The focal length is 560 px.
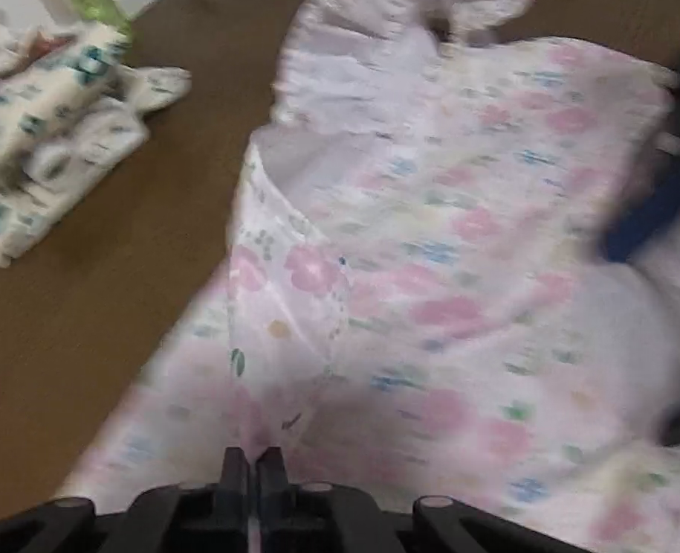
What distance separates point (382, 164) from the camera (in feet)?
0.76

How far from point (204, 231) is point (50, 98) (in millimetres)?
143

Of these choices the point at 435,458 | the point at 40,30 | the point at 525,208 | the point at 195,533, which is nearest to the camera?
the point at 195,533

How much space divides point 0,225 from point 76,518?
305 mm

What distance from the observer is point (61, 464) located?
20.8 cm

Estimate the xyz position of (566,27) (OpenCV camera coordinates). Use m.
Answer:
(0.142, -0.151, 0.292)

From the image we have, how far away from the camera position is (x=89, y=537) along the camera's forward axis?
0.08 metres

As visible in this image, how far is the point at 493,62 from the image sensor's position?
0.26 m

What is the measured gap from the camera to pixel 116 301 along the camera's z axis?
25.6 cm

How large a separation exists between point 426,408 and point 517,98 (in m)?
0.15

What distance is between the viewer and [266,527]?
9.7 cm

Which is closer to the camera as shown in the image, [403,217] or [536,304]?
[536,304]

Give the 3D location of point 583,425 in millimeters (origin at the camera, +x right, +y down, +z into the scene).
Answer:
(78, 44, 158)

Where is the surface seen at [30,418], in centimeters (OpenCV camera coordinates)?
(-14.7, 6.7, 22.8)

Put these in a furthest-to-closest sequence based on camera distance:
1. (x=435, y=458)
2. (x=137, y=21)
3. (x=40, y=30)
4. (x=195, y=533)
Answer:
(x=137, y=21) > (x=40, y=30) > (x=435, y=458) > (x=195, y=533)

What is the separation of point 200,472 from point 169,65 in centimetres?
32.8

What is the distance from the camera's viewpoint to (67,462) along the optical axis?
208 mm

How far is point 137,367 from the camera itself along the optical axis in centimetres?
22.8

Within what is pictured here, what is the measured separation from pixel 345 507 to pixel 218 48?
0.37 meters

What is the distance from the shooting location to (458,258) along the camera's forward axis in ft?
0.65

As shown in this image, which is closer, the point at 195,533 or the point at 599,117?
the point at 195,533

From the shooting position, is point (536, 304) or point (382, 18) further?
point (382, 18)

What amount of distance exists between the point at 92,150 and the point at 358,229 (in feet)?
0.69
